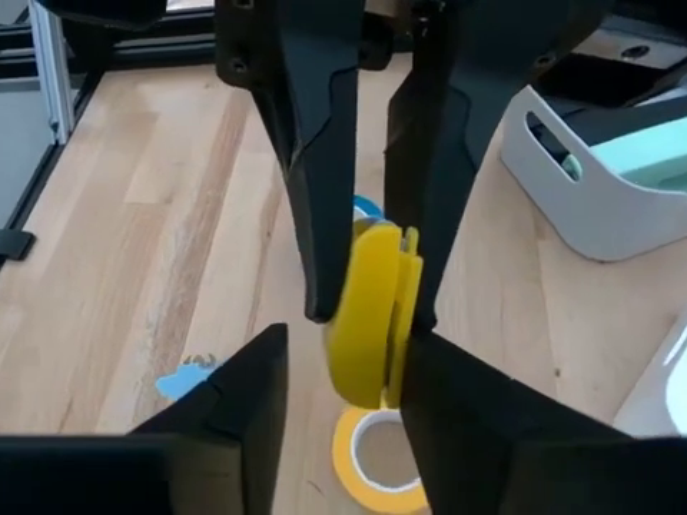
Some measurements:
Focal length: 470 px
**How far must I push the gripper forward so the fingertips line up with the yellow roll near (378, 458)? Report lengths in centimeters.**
11.0cm

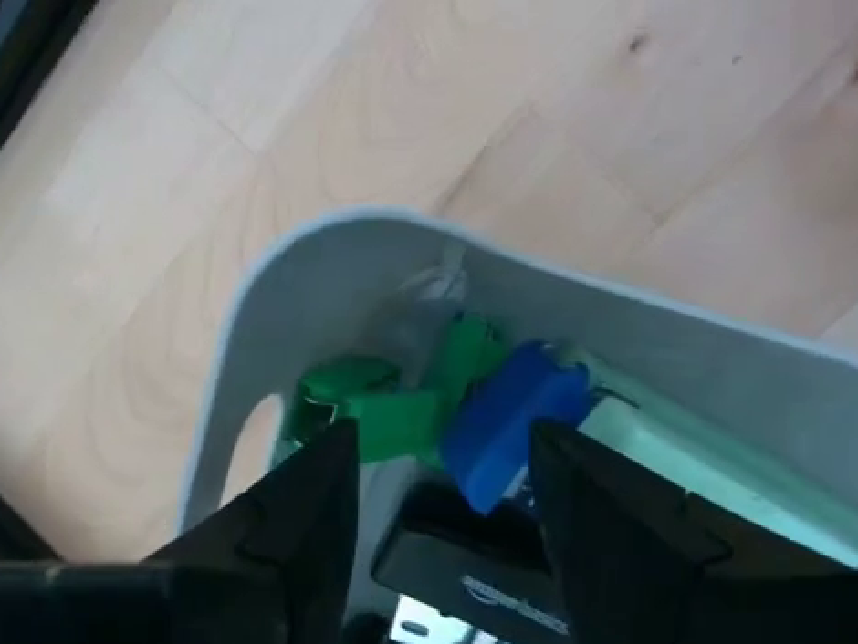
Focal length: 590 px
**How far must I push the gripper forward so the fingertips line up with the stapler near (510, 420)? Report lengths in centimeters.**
1.1cm

